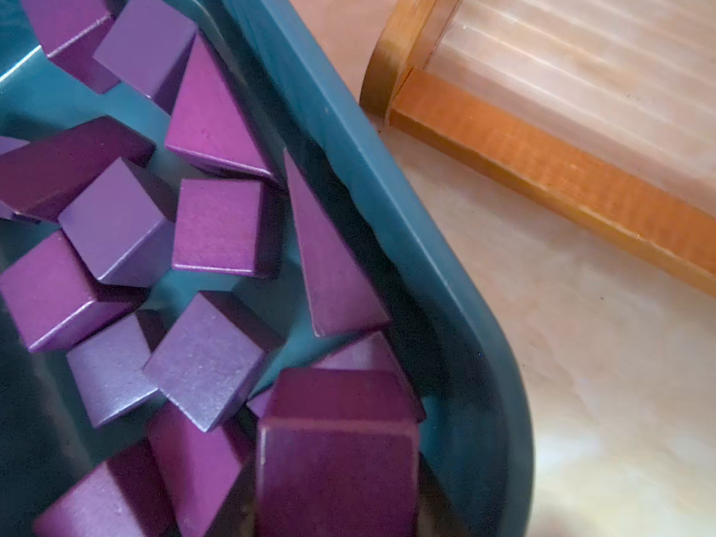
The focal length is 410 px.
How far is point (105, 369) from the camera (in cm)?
14.5
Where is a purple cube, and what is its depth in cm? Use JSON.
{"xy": [61, 305], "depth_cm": 13.9}
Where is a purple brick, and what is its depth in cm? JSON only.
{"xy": [207, 361], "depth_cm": 13.0}
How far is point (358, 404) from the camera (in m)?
0.084
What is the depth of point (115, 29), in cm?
14.6
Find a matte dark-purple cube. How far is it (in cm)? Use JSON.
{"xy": [336, 427], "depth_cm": 7.6}
